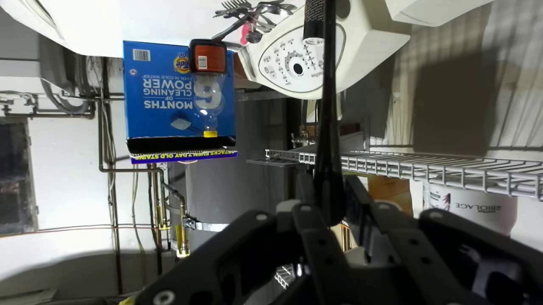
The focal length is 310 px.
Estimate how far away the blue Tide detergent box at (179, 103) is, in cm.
85.9
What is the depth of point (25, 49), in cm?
150.3
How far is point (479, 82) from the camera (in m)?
0.69
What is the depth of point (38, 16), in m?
0.70
